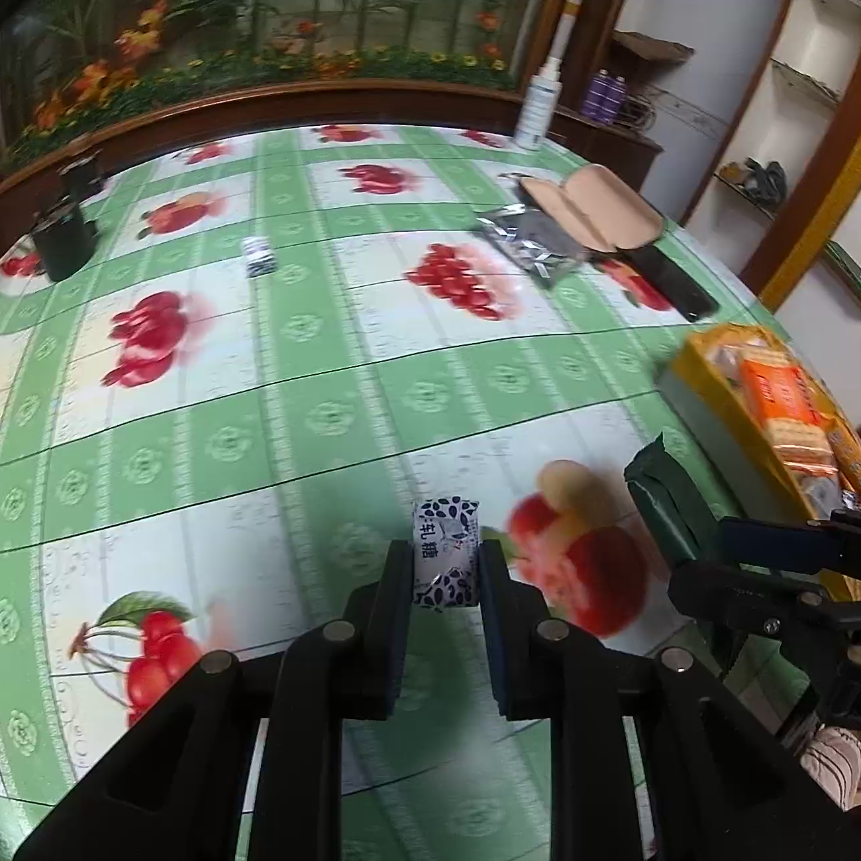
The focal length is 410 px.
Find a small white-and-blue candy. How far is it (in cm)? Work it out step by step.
Pixel: (446, 560)
Opposite edges: (446, 497), (447, 608)
Size in pixels = √((447 − 446)² + (608 − 497)²) = 111 px
Actual size ≈ 3.4 cm
Distance from the camera = focal length × actual size ÷ size in pixels = 410 × 3.4 ÷ 111 = 12.6 cm
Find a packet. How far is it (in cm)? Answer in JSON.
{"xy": [659, 503], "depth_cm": 11.7}
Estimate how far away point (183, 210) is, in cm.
28.6
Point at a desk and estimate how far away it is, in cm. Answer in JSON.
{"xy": [315, 411], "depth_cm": 19.7}
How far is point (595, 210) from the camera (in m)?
0.363
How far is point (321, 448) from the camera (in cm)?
18.6
